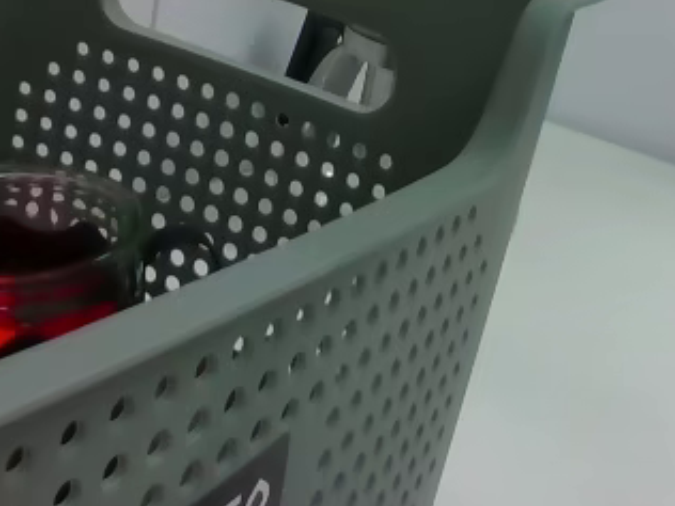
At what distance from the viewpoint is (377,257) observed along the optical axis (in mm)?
261

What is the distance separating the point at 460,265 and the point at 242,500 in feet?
0.31

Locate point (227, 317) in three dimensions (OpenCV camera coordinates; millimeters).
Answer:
(-17, 10, 200)

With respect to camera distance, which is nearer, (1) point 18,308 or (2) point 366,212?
(2) point 366,212

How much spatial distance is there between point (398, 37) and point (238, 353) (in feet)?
0.61

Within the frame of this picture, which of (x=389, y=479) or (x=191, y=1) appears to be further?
(x=191, y=1)

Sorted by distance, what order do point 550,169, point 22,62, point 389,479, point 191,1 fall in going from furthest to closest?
point 550,169 > point 191,1 > point 22,62 > point 389,479

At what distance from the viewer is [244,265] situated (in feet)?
0.70

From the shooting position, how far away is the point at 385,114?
399mm

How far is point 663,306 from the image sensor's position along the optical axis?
2.115 ft

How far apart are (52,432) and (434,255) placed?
4.97 inches

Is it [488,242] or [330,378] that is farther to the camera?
[488,242]

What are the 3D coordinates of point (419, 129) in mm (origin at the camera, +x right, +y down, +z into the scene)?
(25, -38, 393)

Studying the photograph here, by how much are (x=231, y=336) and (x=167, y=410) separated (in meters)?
0.02

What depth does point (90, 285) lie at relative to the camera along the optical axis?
0.35 metres

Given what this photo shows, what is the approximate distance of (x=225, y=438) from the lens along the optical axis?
23.1 cm

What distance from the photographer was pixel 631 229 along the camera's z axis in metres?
0.74

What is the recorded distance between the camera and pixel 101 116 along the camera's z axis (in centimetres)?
45.1

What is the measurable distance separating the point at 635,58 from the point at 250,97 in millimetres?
524

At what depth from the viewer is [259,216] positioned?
0.43 meters

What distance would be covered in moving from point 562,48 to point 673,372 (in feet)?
0.97

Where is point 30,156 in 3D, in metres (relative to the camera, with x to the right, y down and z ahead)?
(-0.108, -0.034, 0.464)

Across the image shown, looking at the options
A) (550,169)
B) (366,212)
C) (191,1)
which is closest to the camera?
(366,212)
